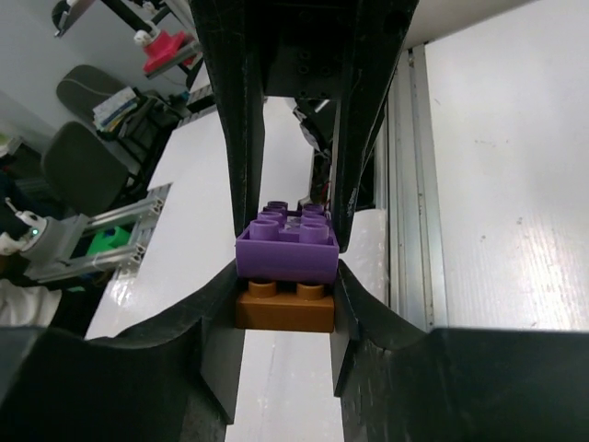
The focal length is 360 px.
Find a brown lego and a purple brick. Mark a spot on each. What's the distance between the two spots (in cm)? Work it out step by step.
Brown lego: pixel (306, 310), depth ~ 11.4 cm
Purple brick: pixel (289, 249), depth ~ 11.2 cm
Offset across the image ~ 2.0 cm
Depth offset = 11.4 - 11.2 = 0.2 cm
Straight-line distance = sqrt(offset across the image**2 + depth offset**2) = sqrt(2.0**2 + 0.2**2) = 2.0 cm
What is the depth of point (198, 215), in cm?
70.8
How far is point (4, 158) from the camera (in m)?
2.185
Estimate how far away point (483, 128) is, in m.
0.480
